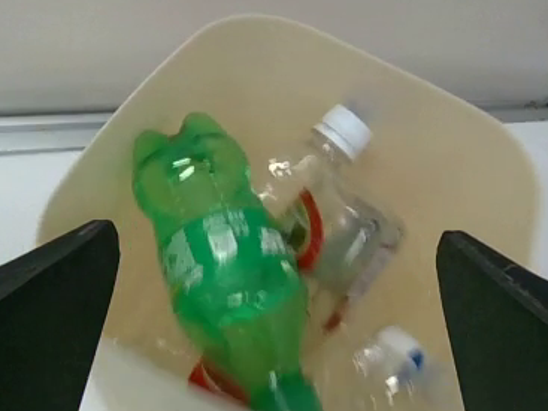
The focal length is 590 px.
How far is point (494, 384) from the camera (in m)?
0.106
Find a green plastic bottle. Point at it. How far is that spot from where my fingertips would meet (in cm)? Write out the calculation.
Where the fingertips would meet: at (274, 241), depth ~ 14.9 cm
Green plastic bottle: at (236, 286), depth ~ 25.5 cm
Ahead = object depth - fingertip depth = 25.5 - 14.9 = 10.6 cm
Right of the fingertips ~ -2.1 cm
Down from the fingertips ~ 3.1 cm
Total distance = sqrt(ahead**2 + right**2 + down**2) = sqrt(10.6**2 + (-2.1)**2 + 3.1**2) = 11.2 cm
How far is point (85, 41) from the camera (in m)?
0.505
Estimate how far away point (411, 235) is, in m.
0.387
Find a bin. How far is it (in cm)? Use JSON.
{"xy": [439, 162], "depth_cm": 34.6}
